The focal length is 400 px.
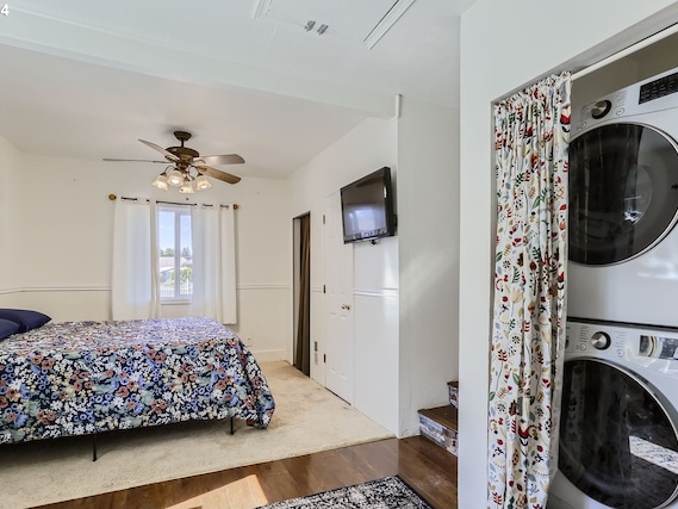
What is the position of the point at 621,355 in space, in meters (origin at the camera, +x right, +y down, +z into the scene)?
(0.97, 0.35, 1.39)

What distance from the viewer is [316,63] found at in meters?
2.50

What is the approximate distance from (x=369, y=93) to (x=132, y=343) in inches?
95.1

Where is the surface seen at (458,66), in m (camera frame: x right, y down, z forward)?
(0.76, -1.20, 2.56)

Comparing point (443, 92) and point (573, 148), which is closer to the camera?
point (573, 148)

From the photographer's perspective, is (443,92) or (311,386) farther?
(311,386)

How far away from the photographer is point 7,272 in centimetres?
397

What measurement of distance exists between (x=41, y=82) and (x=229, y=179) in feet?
4.74

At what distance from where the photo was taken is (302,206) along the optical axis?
491cm

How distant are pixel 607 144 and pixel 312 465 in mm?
2311

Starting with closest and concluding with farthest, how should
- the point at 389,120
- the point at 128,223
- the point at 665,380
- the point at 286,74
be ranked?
the point at 665,380, the point at 286,74, the point at 389,120, the point at 128,223

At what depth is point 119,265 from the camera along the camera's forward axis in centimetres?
453

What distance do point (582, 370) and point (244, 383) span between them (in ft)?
7.24

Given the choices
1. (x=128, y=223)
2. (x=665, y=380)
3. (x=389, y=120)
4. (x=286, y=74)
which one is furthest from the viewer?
(x=128, y=223)

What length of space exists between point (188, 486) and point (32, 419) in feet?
3.48

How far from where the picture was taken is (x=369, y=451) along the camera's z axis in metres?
2.72

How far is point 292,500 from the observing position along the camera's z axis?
83.4 inches

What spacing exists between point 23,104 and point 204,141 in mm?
1377

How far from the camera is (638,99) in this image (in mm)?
1375

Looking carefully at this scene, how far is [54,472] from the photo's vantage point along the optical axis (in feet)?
7.87

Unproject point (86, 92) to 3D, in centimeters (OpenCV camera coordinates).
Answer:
(-178, -114, 281)

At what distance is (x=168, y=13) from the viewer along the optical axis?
202 centimetres

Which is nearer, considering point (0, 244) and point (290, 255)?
point (0, 244)
